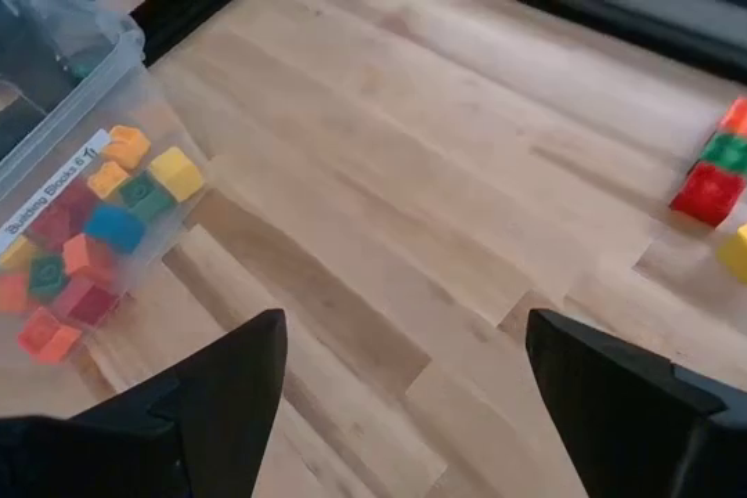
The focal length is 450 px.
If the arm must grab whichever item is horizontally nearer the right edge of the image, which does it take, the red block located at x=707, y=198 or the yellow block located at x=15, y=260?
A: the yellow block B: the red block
B
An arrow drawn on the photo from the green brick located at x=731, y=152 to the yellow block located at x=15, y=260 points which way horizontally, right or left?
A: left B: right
A
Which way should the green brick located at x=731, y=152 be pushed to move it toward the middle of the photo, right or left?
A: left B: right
A
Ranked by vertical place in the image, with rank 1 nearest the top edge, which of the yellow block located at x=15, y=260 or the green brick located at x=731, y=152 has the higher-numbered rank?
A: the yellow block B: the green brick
A
